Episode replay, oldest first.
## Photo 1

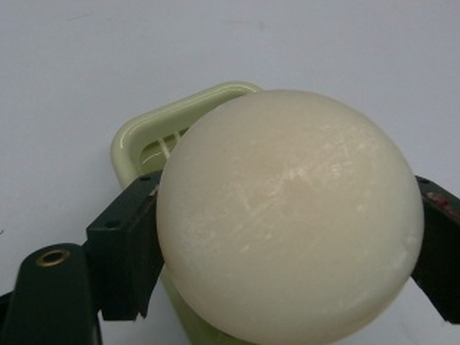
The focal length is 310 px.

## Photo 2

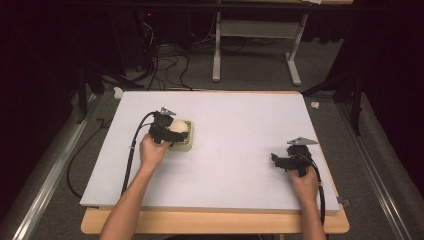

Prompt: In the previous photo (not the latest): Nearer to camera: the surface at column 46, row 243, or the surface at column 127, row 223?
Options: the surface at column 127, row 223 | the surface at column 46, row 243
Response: the surface at column 127, row 223

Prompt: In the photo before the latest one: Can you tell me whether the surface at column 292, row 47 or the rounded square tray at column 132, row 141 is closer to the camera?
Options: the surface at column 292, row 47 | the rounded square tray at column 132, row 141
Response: the rounded square tray at column 132, row 141

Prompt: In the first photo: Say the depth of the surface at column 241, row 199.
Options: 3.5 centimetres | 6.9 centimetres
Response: 6.9 centimetres

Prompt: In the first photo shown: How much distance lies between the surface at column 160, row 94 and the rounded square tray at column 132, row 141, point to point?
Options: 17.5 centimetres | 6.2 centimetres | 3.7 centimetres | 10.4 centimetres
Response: 6.2 centimetres

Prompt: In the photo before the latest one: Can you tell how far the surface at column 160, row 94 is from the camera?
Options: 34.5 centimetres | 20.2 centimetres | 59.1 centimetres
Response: 20.2 centimetres

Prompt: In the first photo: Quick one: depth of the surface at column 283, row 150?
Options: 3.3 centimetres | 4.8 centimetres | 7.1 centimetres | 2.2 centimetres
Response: 7.1 centimetres

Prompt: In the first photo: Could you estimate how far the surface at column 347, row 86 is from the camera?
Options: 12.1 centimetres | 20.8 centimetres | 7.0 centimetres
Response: 20.8 centimetres

